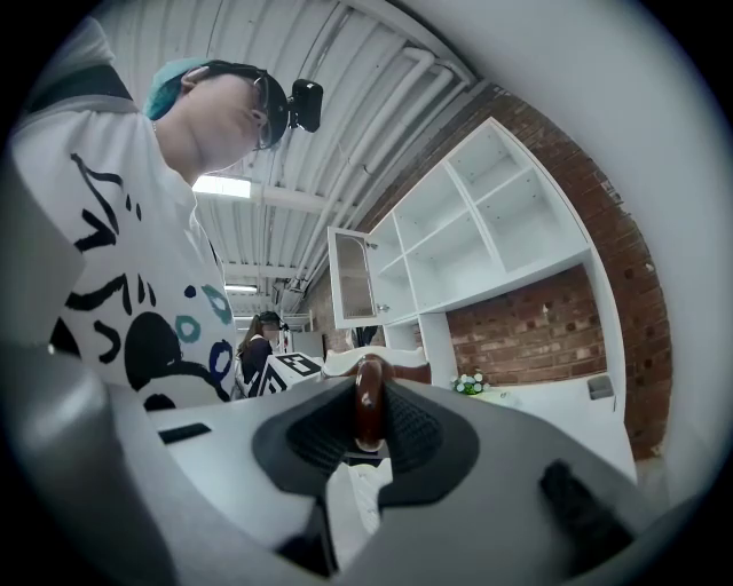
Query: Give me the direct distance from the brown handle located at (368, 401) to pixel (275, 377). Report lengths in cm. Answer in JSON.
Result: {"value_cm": 14}
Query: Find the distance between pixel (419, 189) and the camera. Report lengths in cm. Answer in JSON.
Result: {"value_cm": 87}
